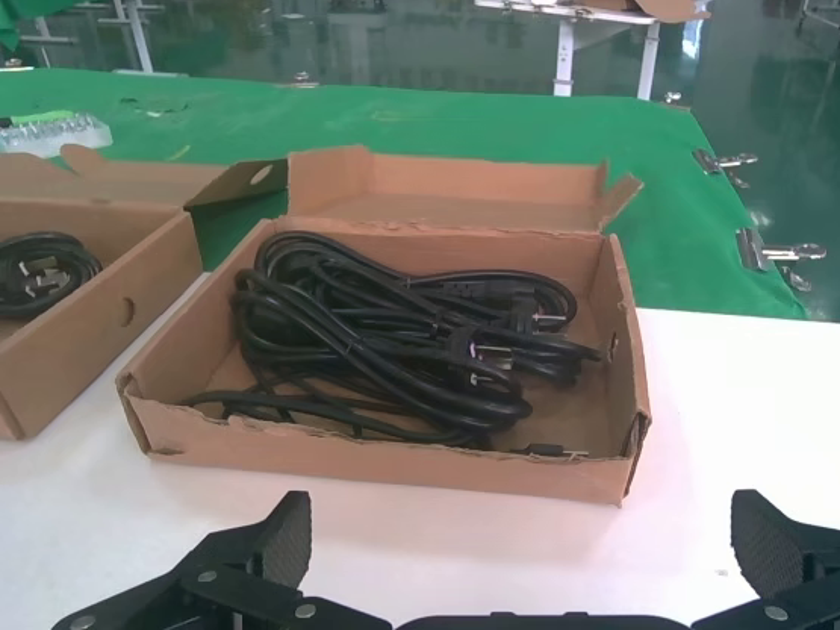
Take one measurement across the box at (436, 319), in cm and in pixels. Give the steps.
Actual span ≈ 24.1 cm
Opposite edges: (191, 297), (639, 338)
Span in the image = √((639 - 191)² + (338 - 297)²) = 450 px
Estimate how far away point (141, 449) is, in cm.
29.3
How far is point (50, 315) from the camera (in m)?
0.31
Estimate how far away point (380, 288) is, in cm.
36.8
